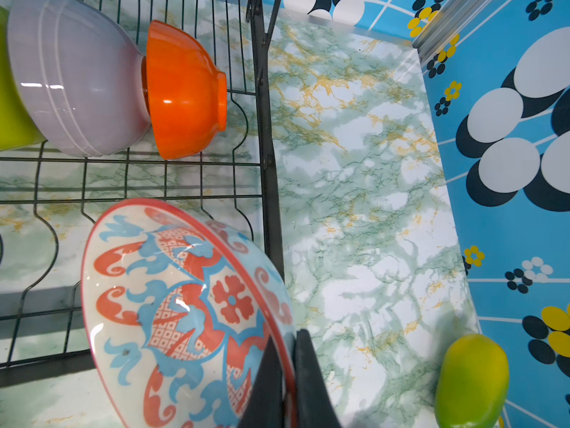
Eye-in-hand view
How far back from the lens is the surface at (391, 229) (meters)? No need to be exact. Leave out the unit.

0.34

Is the surface at (125, 271) more than 0.06 metres from where the picture was taken? (Y/N)

Y.

Work out how far the surface at (340, 358) is from the camera's viewpoint. Report lengths in meters. No need to be exact. Leave out the unit.

0.29

